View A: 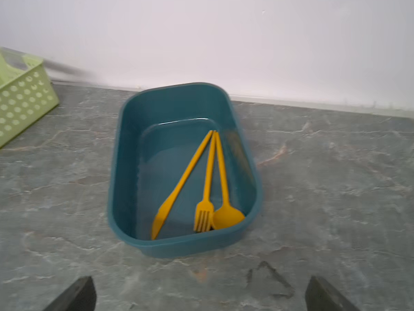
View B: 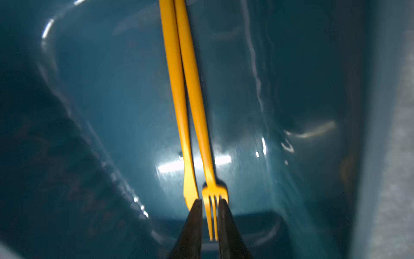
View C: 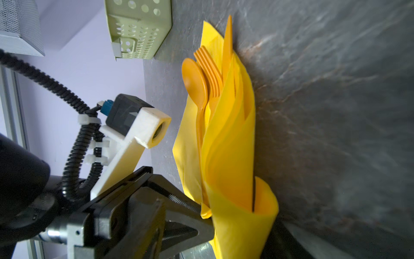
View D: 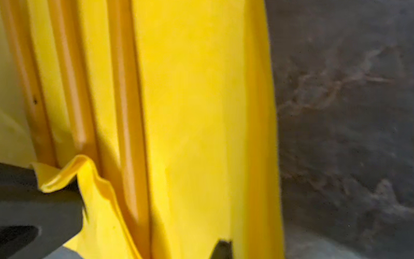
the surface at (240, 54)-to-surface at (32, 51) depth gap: 5.0 centimeters.
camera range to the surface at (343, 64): 8.4 centimeters.
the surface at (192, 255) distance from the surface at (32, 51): 9.1 centimeters.
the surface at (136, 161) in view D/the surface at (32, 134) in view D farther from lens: The surface at (32, 134) in view D.
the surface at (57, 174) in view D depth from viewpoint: 14.8 centimeters.
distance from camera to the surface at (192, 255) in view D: 13.3 centimeters.
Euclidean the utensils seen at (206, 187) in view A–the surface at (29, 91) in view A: 35.7 centimeters.
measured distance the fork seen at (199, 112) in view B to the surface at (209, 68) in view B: 2.7 centimeters.
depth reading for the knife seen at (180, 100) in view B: 9.4 centimeters.
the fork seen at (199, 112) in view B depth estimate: 9.7 centimeters.
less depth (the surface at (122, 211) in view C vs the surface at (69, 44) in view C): The surface at (122, 211) in view C.
